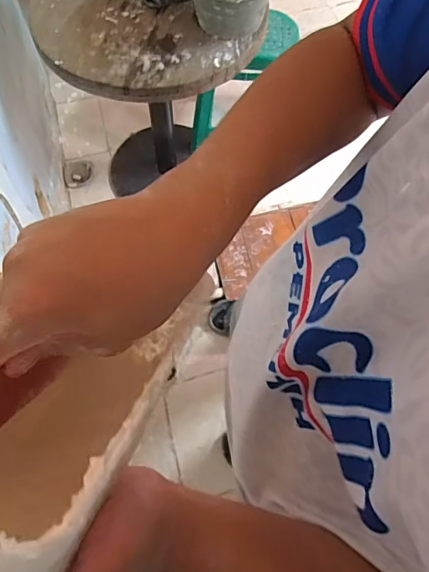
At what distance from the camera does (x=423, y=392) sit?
242mm

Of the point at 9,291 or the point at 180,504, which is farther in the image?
the point at 180,504

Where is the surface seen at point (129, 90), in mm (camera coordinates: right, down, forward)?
(-189, -438, 979)

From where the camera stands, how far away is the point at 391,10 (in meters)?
0.276

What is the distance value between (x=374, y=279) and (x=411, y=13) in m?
0.170

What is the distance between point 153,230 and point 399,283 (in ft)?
0.424

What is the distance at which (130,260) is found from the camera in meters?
0.230

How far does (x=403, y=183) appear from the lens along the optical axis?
0.858ft

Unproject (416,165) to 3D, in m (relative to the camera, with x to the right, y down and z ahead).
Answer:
(0.112, -0.068, 0.252)

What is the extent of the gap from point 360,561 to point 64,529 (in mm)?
260

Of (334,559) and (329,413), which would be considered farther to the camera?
(334,559)

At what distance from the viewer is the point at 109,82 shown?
977 millimetres

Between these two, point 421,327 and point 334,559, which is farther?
point 334,559

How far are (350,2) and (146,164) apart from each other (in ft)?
4.370

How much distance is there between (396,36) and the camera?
0.910 feet

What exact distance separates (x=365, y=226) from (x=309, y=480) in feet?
0.681

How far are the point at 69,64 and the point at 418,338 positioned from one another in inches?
39.06

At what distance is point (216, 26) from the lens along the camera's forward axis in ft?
3.235

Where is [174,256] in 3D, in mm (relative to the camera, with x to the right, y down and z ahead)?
(-20, -17, 241)

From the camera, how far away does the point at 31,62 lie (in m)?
1.549

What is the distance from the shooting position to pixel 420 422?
24.0 centimetres

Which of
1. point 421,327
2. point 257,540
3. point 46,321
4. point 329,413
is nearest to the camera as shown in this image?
point 46,321

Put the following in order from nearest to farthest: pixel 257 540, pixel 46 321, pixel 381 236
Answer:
pixel 46 321, pixel 381 236, pixel 257 540
